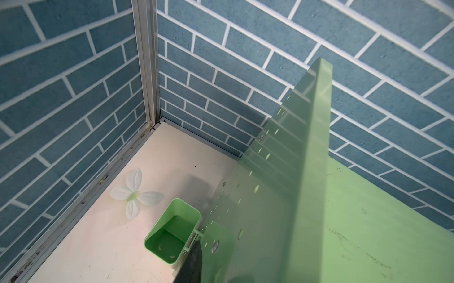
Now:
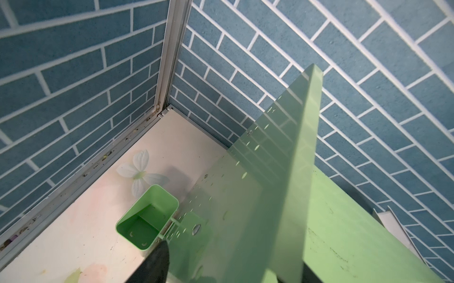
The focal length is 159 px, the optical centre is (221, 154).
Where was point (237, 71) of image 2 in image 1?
[217, 70]
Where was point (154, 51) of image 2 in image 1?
[130, 68]
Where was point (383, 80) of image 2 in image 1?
[389, 46]
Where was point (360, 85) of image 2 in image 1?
[359, 59]
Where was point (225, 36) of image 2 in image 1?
[196, 37]
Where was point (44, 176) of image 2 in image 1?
[37, 212]
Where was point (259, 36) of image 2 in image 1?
[231, 28]
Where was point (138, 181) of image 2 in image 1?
[132, 202]
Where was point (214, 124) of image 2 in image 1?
[208, 129]
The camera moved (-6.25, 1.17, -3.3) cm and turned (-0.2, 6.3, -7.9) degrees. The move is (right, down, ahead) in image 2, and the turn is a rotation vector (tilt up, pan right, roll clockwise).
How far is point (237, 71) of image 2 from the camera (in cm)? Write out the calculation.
Match in image 1: (217, 70)
Lens distortion: small, but non-square pixels can throw off triangulation
Depth ~ 39.0 cm
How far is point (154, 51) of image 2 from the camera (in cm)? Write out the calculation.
Match in image 1: (130, 68)
Lens distortion: small, but non-square pixels can throw off triangulation
Depth ~ 37.3 cm
